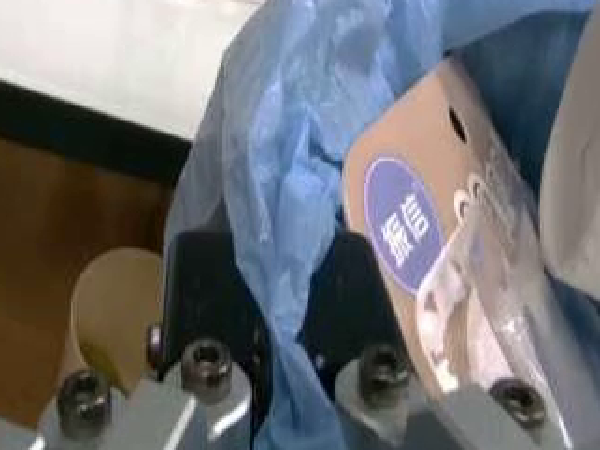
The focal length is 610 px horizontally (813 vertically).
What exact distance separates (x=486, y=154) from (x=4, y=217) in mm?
1134

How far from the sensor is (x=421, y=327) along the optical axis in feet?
0.462

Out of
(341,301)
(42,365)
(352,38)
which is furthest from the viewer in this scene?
(42,365)

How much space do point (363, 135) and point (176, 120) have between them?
192 millimetres

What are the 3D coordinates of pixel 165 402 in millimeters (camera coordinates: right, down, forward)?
(-19, 19, 82)

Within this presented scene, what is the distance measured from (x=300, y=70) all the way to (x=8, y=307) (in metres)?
1.050

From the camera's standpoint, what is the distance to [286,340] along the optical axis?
0.106m

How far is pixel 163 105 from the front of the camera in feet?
1.044

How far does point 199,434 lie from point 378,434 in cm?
2.7

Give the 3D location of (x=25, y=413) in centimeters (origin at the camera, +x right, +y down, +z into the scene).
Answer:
(-46.3, 23.9, 95.4)

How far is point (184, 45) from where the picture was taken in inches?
13.96

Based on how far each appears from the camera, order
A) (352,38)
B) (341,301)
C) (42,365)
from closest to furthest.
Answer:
(341,301)
(352,38)
(42,365)

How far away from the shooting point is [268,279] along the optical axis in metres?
0.111

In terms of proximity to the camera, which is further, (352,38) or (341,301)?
(352,38)

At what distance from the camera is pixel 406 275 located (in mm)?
142

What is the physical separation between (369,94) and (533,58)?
6.5cm

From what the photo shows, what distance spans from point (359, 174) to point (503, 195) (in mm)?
54

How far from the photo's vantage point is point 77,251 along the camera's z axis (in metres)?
1.168

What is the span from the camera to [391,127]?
0.152 meters

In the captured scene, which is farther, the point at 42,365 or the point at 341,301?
the point at 42,365

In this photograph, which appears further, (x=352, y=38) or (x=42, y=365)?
(x=42, y=365)

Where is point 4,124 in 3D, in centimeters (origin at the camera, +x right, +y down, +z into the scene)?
(-15.2, -3.9, 28.8)

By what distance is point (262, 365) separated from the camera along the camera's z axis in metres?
0.104
